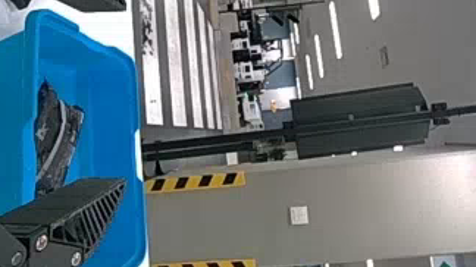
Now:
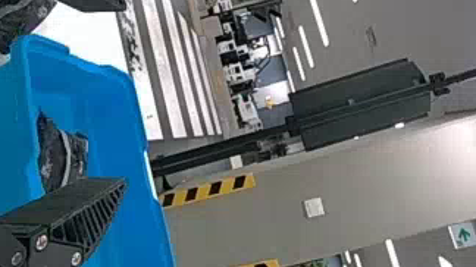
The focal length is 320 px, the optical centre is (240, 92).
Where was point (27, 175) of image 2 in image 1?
[22, 136]
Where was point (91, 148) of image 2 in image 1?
[86, 122]
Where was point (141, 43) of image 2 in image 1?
[156, 28]
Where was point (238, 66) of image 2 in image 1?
[249, 65]
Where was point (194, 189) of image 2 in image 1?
[185, 179]
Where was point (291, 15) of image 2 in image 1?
[309, 23]
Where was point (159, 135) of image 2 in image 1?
[159, 121]
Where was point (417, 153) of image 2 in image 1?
[410, 178]
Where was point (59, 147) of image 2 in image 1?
[56, 115]
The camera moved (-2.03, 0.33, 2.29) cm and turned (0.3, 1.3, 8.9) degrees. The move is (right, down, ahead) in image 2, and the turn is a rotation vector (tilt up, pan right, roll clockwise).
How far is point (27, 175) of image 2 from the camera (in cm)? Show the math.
Same point in image 1: (22, 136)
Lens distortion: small
Corrected for the turn = (22, 136) rotated by (-0.3, -1.3, -8.9) degrees = (21, 173)
Parallax in x = 21 - 27 = -6 px, too small to triangulate
Estimated depth: about 26.5 cm
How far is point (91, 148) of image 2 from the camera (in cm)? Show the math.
Same point in image 1: (86, 122)
Lens distortion: small
Corrected for the turn = (86, 122) rotated by (-0.3, -1.3, -8.9) degrees = (84, 148)
Parallax in x = 84 - 91 = -7 px, too small to triangulate
Estimated depth: about 47.0 cm
